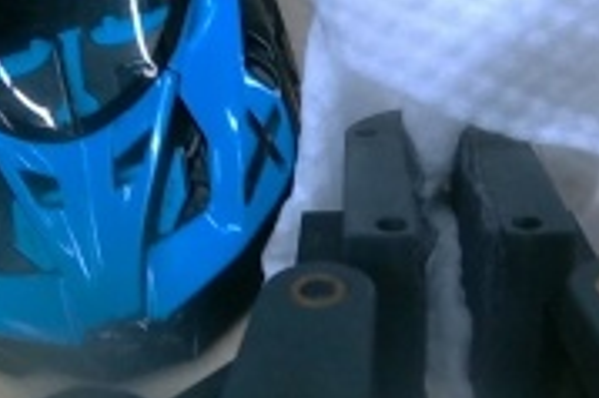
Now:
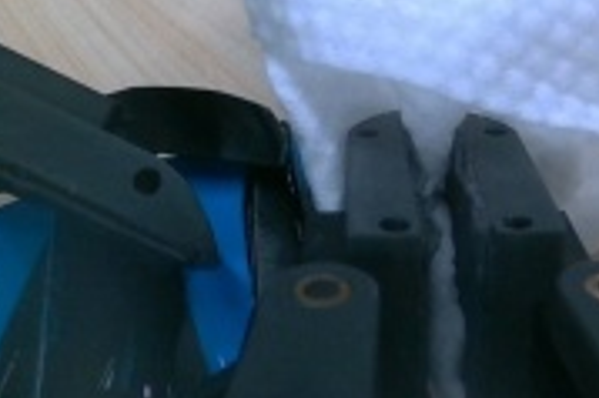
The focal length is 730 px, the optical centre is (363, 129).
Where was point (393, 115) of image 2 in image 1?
moved
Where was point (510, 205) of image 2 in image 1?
on the gripper
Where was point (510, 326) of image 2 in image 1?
on the gripper
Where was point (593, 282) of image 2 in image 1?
on the gripper
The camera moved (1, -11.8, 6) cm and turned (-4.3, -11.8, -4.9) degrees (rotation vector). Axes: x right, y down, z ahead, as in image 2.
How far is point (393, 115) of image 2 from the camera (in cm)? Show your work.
Same point in image 1: it moved, so can't triangulate
Estimated depth ≈ 8.8 cm
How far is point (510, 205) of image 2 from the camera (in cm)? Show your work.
Same point in image 1: it moves with the camera, so can't triangulate
Estimated depth ≈ 7.1 cm
